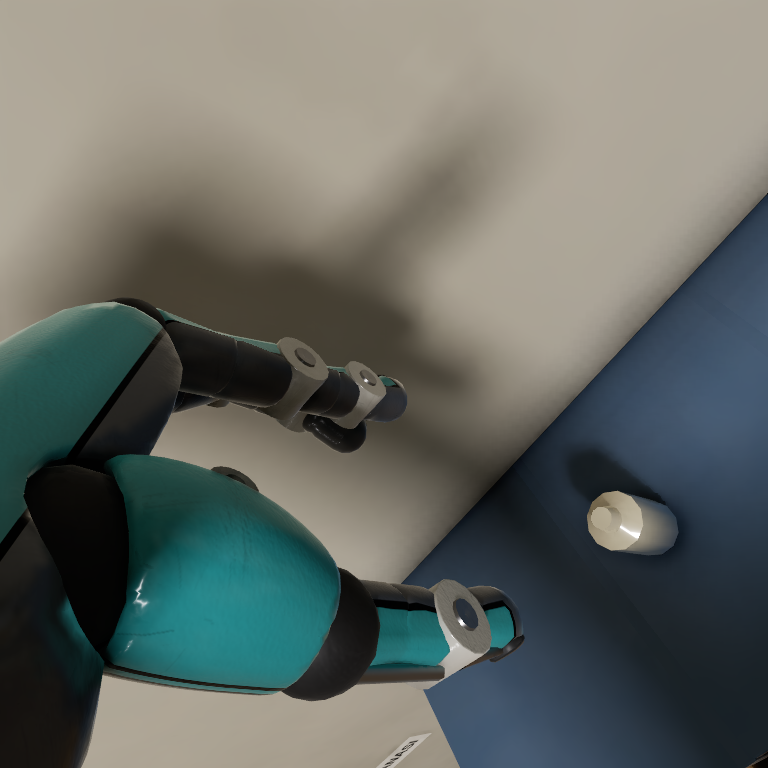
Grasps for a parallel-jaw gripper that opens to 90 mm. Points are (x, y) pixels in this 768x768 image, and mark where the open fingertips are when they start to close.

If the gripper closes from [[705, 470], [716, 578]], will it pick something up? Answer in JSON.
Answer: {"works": false, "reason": "misses"}

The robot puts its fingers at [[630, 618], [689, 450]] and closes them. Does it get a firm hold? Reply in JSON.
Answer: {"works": true}

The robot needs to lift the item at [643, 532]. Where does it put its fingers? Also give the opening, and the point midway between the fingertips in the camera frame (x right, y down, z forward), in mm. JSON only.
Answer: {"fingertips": [[631, 584], [647, 470]], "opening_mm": 44, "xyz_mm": [100, 56, 250]}

